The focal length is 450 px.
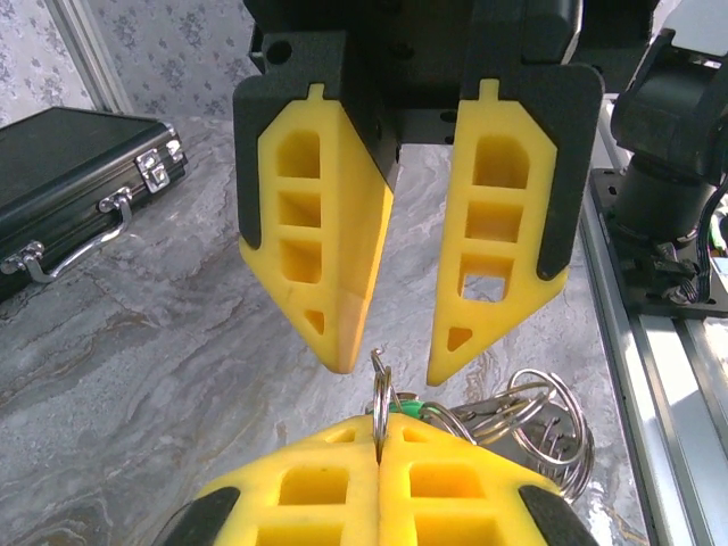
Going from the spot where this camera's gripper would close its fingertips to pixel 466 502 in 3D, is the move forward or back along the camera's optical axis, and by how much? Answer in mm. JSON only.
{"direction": "back", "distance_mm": 33}

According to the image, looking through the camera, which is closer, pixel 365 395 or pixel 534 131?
pixel 534 131

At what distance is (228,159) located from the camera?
54.6 cm

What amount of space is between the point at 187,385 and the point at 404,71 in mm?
261

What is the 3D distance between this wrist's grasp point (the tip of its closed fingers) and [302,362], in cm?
22.2

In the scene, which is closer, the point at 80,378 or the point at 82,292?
the point at 80,378

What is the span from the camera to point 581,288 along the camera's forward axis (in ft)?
1.133

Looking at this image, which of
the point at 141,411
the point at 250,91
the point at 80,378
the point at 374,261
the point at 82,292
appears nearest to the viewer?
the point at 250,91

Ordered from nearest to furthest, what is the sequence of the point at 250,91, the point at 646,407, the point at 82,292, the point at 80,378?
1. the point at 250,91
2. the point at 646,407
3. the point at 80,378
4. the point at 82,292

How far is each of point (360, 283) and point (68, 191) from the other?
15.16 inches

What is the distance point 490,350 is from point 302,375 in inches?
5.09

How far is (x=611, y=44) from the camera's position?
0.343 feet

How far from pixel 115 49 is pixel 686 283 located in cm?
84.3

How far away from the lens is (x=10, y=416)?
289 mm

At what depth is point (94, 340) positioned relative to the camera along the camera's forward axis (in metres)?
0.336

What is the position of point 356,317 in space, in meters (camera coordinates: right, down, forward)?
(-0.003, 0.012, 0.117)

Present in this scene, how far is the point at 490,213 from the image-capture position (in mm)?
93

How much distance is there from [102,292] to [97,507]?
191 mm

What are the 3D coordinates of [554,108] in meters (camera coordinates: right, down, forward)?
(0.035, -0.031, 0.084)

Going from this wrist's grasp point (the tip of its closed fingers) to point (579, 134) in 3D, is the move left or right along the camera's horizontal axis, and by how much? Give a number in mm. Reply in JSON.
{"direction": "right", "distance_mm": 38}

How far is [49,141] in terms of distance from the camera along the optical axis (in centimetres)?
45.7

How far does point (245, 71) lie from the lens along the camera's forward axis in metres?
0.698

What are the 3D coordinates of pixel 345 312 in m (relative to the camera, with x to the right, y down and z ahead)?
(-0.006, 0.009, 0.108)

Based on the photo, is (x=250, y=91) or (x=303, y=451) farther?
(x=250, y=91)

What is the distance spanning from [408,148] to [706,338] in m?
0.356

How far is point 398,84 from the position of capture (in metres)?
0.120

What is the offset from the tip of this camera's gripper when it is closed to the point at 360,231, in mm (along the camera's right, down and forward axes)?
(-4, -46, 22)
